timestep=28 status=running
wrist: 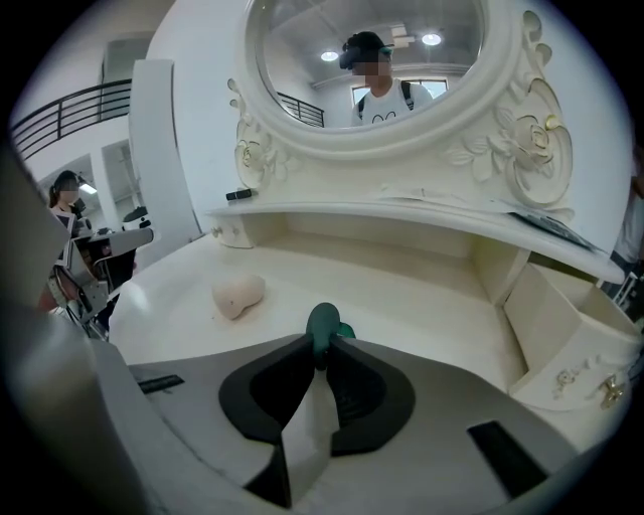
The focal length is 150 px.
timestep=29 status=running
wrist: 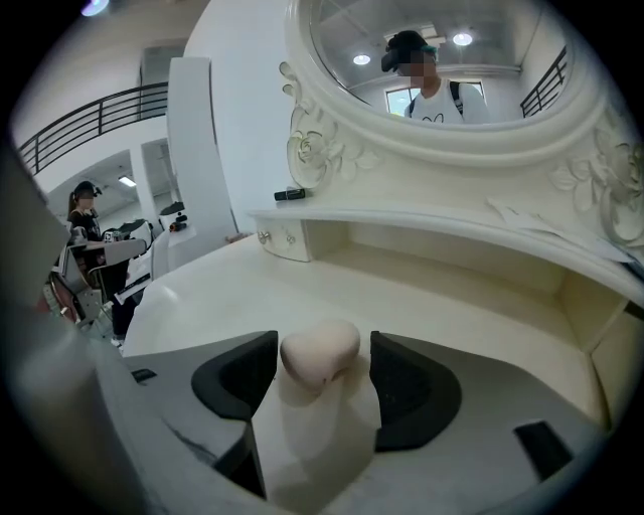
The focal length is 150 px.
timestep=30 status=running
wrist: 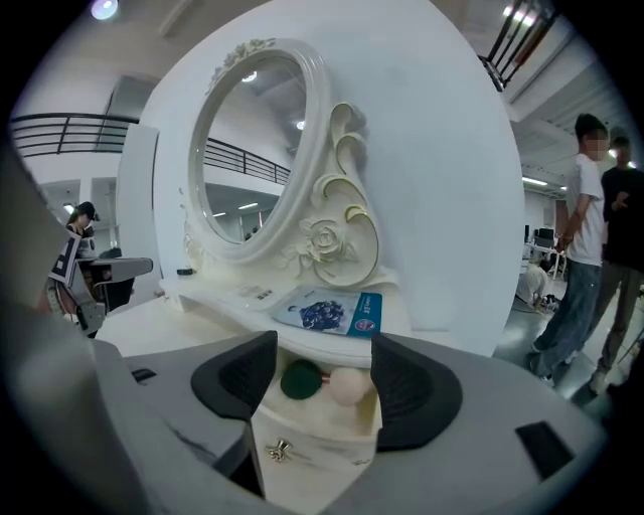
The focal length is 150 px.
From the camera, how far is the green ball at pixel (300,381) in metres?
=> 0.165 meters.
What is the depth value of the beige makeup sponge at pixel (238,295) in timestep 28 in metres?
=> 0.140 meters.
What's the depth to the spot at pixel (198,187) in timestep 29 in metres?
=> 0.670 meters.
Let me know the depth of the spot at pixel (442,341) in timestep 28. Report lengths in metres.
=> 0.096 meters.
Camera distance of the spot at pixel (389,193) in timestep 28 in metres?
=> 0.150 meters.
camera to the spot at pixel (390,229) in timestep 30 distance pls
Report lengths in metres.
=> 0.234 meters.
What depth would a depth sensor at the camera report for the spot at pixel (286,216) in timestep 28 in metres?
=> 0.342 meters.
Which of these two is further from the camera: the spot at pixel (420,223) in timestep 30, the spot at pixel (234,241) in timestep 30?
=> The spot at pixel (234,241) in timestep 30.
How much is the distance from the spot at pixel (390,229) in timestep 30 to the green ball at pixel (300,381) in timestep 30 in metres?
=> 0.261 meters.
